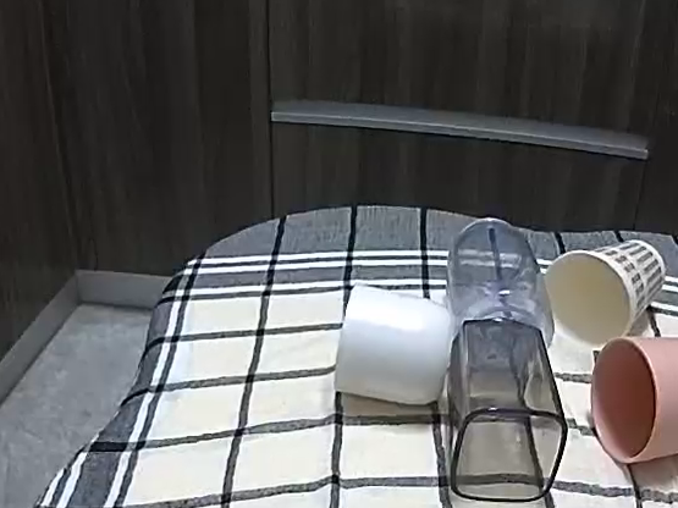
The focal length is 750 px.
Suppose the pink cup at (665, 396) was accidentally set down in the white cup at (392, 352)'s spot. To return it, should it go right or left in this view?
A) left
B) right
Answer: B
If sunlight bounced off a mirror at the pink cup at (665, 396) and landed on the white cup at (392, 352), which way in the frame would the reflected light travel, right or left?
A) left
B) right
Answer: A
